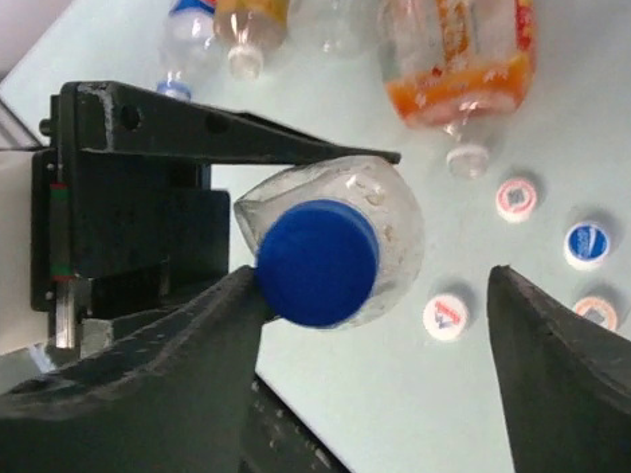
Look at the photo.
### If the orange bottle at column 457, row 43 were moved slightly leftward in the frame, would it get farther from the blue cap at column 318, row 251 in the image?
No.

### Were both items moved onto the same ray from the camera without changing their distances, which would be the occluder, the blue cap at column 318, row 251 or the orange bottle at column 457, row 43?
The blue cap.

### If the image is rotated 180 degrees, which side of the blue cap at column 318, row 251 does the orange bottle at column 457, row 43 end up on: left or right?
Left.

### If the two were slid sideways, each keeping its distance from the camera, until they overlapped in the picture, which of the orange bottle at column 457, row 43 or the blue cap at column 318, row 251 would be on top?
The blue cap.

